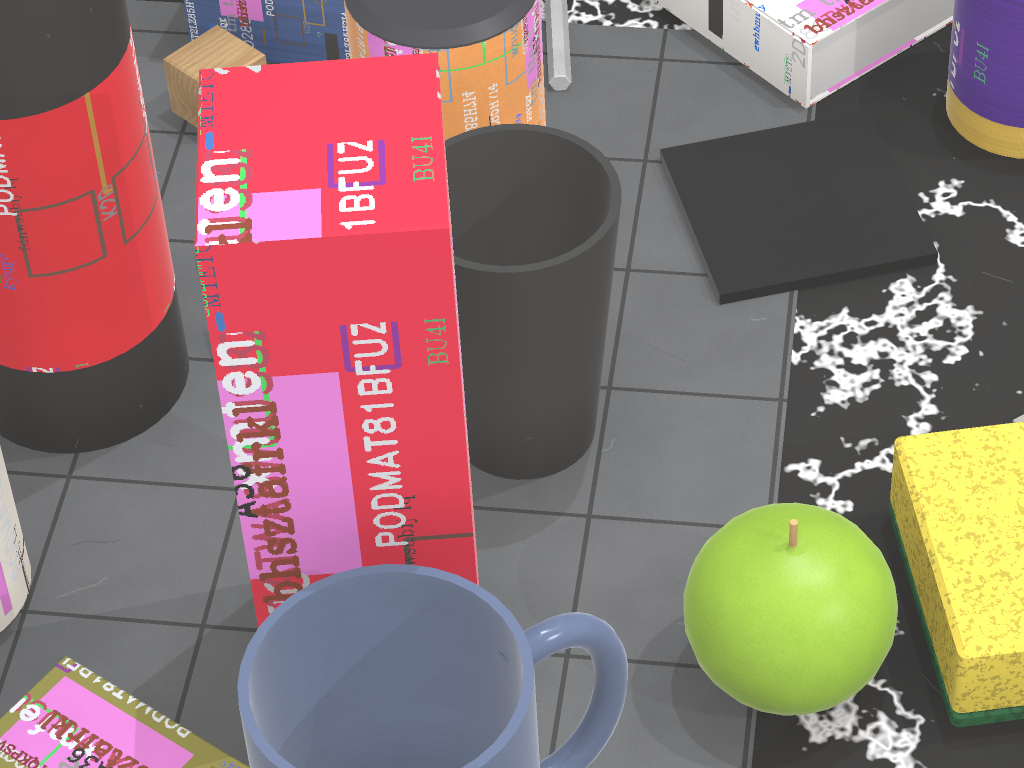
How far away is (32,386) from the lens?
95.5cm

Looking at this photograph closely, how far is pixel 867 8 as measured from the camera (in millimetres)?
1078

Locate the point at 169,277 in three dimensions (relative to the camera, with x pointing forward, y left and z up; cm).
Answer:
(96.5, 11.6, 3.6)

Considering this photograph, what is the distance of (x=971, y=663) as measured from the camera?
859mm

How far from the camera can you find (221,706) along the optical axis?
2.951ft

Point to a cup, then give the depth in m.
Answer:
(534, 307), 0.891 m

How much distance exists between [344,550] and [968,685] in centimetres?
19.7

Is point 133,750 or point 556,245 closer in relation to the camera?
point 133,750

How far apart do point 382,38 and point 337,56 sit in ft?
0.55

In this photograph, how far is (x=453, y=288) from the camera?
2.454ft

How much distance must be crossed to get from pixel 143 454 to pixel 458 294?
14.7 centimetres

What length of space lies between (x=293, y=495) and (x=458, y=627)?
6.0 centimetres

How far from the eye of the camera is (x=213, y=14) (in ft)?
3.64

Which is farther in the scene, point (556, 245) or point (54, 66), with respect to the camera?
point (556, 245)

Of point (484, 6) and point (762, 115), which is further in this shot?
point (762, 115)

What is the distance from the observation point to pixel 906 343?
1.00 metres

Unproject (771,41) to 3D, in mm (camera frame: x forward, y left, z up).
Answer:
(1083, -98, 130)

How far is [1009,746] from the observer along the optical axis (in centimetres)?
87.7
